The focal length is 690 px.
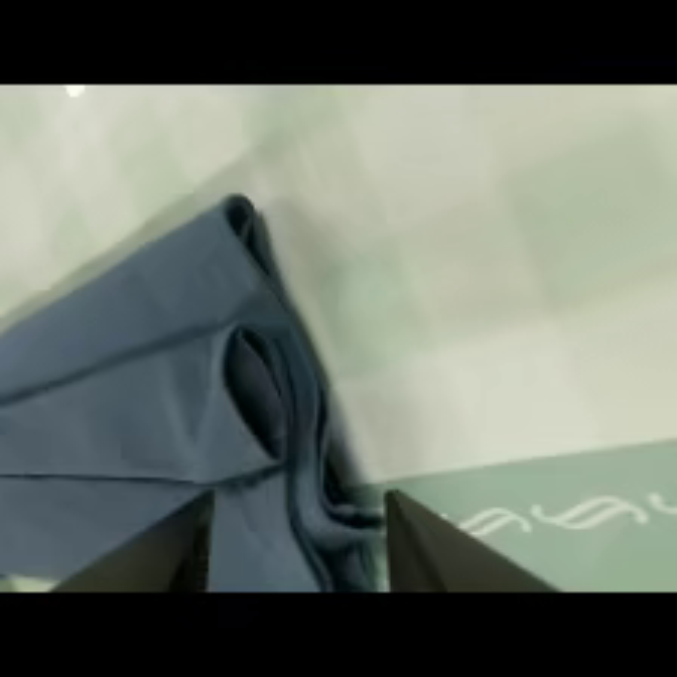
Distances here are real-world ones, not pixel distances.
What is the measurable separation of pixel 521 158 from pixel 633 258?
1.54 inches

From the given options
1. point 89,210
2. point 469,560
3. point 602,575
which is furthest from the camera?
point 89,210

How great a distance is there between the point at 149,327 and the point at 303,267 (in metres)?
0.080

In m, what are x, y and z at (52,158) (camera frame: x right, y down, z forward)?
(-0.113, -0.102, 0.326)

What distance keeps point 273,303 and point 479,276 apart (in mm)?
80

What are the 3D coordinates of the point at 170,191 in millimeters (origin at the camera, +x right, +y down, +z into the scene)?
(-50, -75, 282)

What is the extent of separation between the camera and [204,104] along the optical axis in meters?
0.253

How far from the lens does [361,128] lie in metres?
0.215

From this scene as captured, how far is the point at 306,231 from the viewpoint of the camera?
24.3cm

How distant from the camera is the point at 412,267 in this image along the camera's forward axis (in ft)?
0.719

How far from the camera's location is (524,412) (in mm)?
208

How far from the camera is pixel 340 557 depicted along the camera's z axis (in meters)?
0.265

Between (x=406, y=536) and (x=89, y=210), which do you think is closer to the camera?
(x=406, y=536)

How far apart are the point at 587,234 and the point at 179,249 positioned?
0.151 metres

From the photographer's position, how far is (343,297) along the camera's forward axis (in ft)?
0.794

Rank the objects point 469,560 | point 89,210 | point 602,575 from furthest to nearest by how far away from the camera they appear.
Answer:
1. point 89,210
2. point 602,575
3. point 469,560

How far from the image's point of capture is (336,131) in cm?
22.1

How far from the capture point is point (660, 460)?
0.186 metres

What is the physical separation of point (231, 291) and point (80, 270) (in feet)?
0.395

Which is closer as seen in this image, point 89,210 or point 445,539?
point 445,539

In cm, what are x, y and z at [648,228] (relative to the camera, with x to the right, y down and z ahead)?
(8.7, -3.6, 17.1)

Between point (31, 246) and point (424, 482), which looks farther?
point (31, 246)

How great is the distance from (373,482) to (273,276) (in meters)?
0.086
